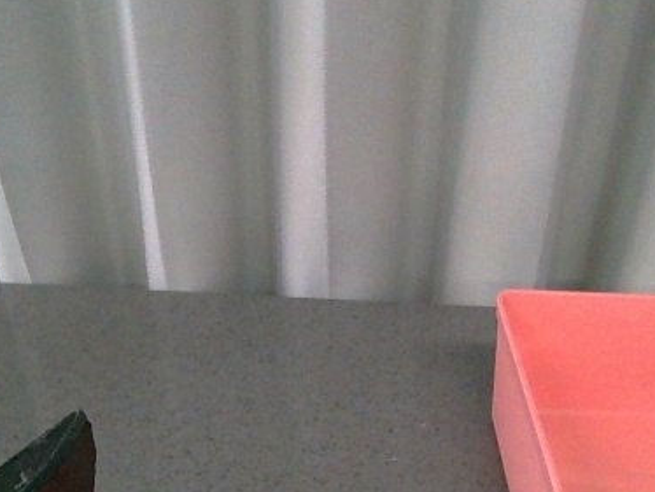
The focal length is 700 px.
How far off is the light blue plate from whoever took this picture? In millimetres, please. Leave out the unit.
No light blue plate in this image.
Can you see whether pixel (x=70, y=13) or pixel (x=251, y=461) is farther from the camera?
pixel (x=70, y=13)
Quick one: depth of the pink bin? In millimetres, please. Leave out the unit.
405
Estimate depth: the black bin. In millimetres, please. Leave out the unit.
Not in the image.
